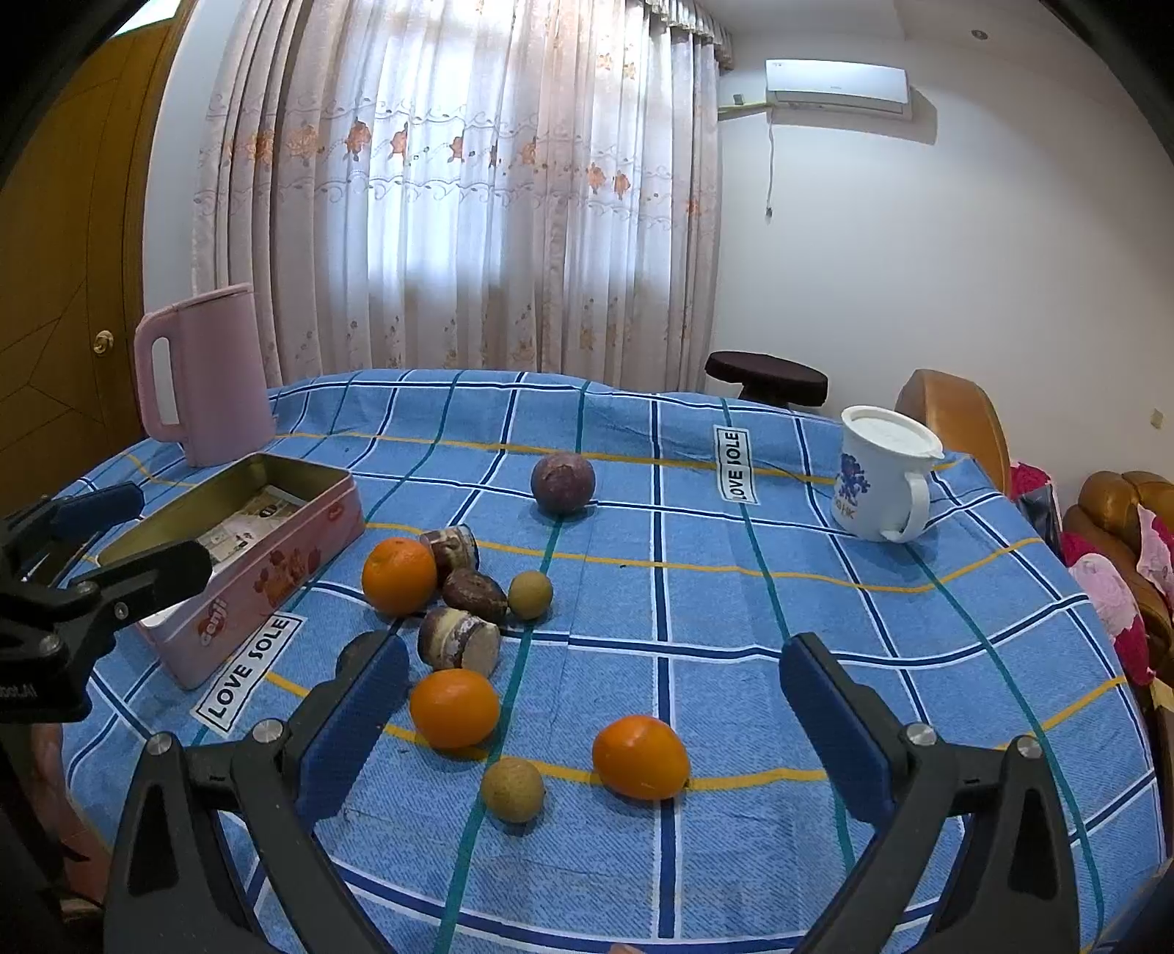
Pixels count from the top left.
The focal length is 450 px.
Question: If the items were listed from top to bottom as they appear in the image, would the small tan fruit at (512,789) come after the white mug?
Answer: Yes

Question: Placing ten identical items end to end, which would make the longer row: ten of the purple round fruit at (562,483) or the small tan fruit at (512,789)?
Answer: The purple round fruit

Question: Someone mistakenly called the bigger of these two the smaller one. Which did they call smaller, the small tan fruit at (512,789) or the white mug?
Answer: The white mug

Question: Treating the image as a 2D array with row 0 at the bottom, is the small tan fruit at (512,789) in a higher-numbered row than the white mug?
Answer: No

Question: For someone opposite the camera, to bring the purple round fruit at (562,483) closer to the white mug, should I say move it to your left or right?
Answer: Left

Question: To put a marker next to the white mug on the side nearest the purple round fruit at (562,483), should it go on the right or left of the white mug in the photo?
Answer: Left

